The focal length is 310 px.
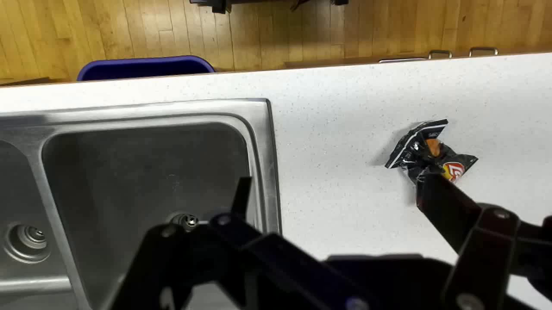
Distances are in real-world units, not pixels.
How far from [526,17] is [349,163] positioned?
1274 mm

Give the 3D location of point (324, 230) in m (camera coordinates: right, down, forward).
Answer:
(0.087, 0.149, 0.597)

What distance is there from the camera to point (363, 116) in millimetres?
527

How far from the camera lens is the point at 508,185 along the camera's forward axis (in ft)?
1.877

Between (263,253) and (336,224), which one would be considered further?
(336,224)

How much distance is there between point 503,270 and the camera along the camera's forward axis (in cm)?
7.8

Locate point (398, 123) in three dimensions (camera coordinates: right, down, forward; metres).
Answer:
(0.202, -0.048, 0.532)

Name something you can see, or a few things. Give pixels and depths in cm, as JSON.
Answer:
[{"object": "double-bowl sink", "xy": [266, 163], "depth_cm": 54.9}]

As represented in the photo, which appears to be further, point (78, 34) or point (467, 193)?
point (78, 34)

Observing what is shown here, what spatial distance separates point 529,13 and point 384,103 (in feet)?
4.021

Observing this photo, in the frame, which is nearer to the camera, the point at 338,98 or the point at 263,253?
the point at 263,253

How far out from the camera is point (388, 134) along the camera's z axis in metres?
0.538

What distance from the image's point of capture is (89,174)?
671 mm

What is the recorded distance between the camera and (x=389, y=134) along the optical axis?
21.17 inches

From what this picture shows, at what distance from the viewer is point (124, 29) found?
127.9 centimetres

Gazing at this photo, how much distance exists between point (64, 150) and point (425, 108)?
662 millimetres

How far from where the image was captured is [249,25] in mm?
1278

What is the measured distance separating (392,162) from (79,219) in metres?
0.613
